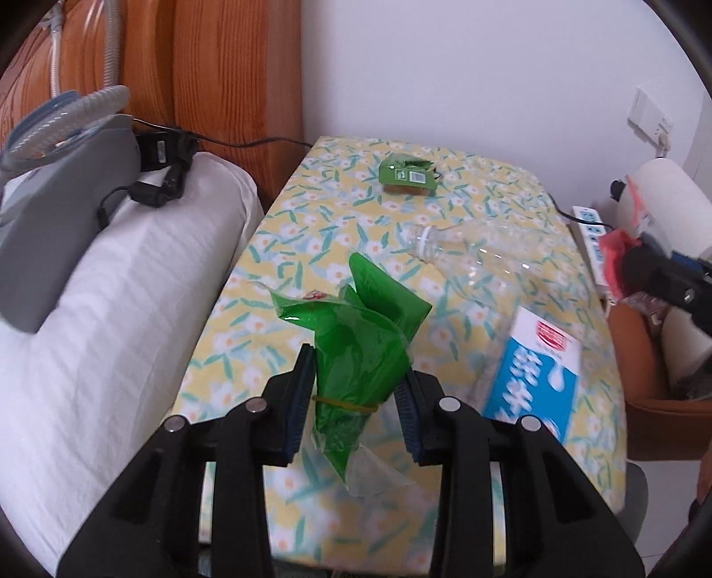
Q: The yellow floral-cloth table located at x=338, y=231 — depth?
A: 0.256 m
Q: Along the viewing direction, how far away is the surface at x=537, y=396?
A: 0.123 m
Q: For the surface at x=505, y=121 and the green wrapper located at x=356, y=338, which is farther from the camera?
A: The surface at x=505, y=121
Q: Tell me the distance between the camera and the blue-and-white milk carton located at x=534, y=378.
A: 0.130 m
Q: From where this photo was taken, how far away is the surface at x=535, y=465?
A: 0.046 m
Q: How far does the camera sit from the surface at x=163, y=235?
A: 0.191 m
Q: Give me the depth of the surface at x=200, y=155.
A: 0.255 m
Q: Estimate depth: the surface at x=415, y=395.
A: 0.083 m
